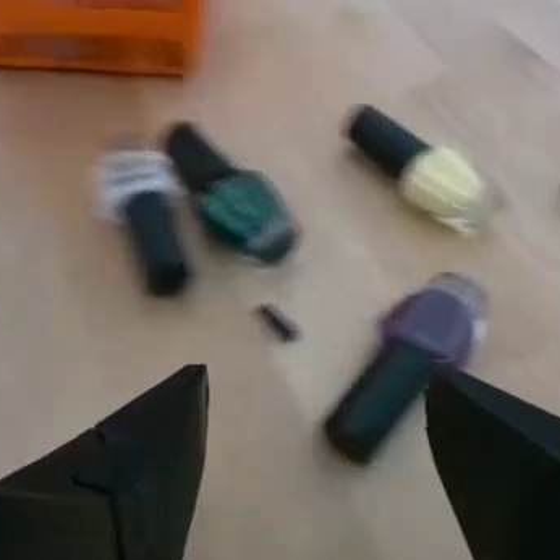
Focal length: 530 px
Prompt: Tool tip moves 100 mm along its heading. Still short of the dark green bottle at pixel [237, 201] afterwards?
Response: No

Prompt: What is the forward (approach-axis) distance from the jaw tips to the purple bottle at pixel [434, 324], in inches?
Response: Roughly 1.2 in

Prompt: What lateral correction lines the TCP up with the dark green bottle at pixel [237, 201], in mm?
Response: 19 mm to the left

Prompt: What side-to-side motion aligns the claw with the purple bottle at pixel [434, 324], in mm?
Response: 35 mm to the right

